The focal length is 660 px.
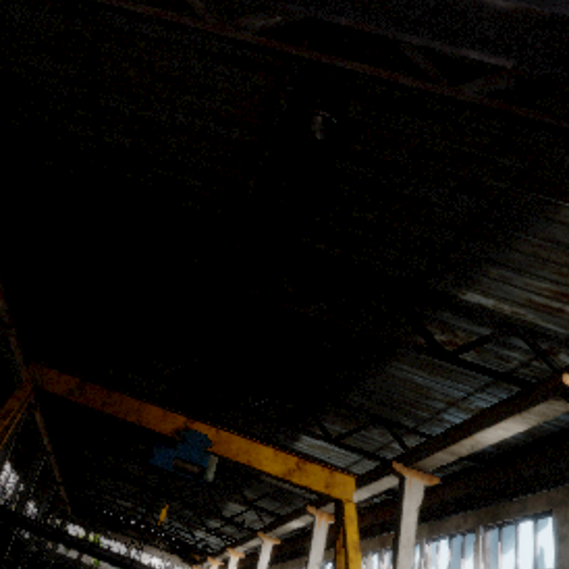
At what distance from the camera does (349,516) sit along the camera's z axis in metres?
18.9

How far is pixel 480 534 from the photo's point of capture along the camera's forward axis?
2267 centimetres

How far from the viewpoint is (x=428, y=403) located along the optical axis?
20867 millimetres

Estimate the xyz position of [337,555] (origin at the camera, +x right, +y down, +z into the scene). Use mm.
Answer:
(1023, 6670, 19217)

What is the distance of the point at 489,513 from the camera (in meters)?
22.5

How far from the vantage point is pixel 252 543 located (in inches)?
1612

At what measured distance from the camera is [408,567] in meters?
19.3

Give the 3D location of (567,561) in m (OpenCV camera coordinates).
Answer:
(6.04, 6.00, 18.41)

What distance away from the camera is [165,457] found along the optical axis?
60.2 ft

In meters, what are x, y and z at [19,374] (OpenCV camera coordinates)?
(-9.66, 3.27, 23.56)

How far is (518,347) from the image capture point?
16.6 metres

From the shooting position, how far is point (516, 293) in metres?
14.7
